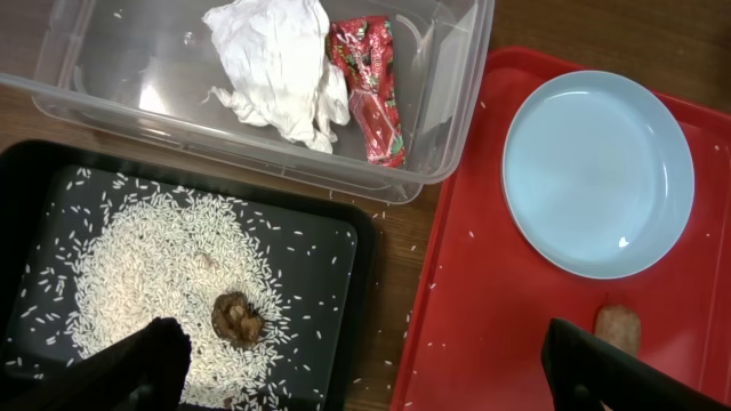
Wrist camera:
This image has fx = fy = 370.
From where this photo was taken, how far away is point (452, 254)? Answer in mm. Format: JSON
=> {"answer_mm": 320}
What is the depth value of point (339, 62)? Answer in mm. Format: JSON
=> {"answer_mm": 307}
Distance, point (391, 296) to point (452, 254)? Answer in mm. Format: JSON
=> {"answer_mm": 64}
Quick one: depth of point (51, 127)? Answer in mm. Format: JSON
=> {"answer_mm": 292}
